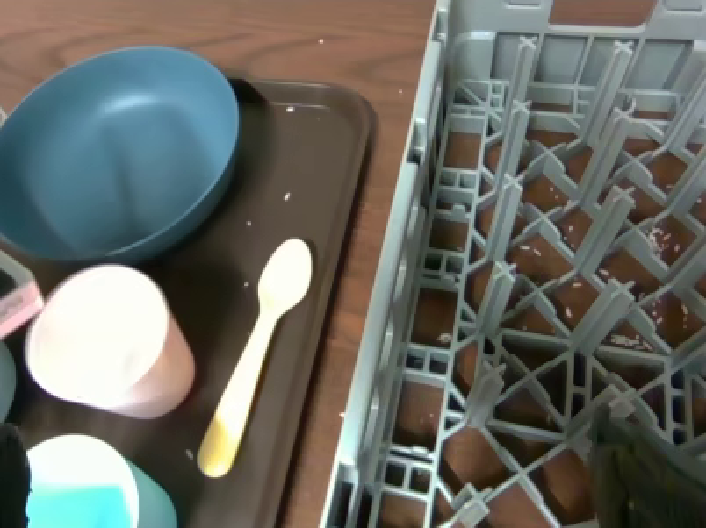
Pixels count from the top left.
Looking at this photo directly, which side of the picture is the grey rack at pixel <675, 118> on, left or right?
=> Right.
Of the left or right border of the picture, which does the grey rack at pixel <675, 118> sit away from?
=> Left.
